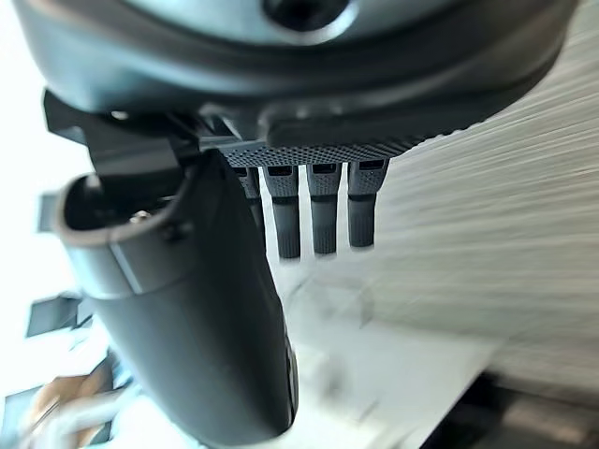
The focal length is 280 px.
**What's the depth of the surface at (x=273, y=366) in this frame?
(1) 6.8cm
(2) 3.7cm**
1

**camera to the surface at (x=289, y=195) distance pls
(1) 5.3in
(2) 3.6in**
1

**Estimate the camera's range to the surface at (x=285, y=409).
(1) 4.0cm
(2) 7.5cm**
2

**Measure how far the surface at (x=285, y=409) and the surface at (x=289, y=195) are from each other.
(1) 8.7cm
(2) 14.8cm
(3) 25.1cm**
1

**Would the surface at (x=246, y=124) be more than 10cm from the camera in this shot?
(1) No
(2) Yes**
1

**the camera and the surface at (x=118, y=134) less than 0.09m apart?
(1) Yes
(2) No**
1

